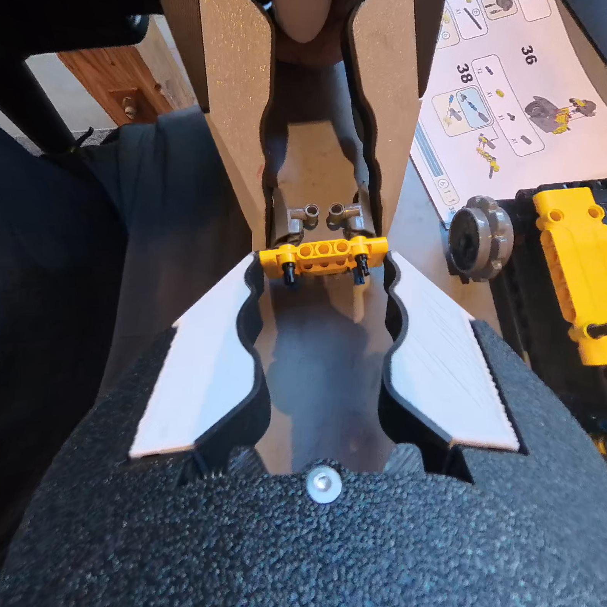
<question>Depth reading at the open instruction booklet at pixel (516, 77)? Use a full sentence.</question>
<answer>Measured from the camera, the open instruction booklet at pixel (516, 77) is 175 millimetres away.</answer>
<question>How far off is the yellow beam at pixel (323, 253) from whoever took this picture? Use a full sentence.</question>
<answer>The z-distance from the camera to the yellow beam at pixel (323, 253) is 139 millimetres.</answer>
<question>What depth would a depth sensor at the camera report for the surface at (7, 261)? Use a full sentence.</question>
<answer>In camera coordinates, the surface at (7, 261) has a depth of 180 millimetres.</answer>
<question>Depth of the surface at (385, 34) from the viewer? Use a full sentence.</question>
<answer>The surface at (385, 34) sits 110 millimetres from the camera.</answer>
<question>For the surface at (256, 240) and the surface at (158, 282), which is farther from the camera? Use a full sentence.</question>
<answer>Comparing how far the surface at (256, 240) and the surface at (158, 282) are from the camera, the farther is the surface at (158, 282).</answer>
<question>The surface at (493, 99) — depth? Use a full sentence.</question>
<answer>The distance from the camera to the surface at (493, 99) is 175 millimetres.</answer>
